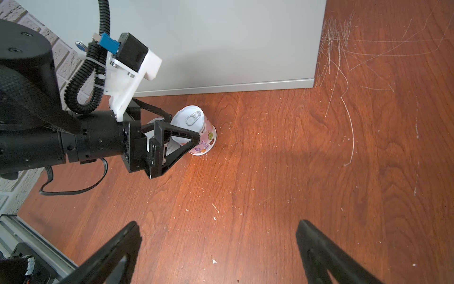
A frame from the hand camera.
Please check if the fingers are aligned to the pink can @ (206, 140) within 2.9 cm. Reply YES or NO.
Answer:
NO
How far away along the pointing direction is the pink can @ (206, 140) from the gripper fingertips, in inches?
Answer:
Still 8.3 in.
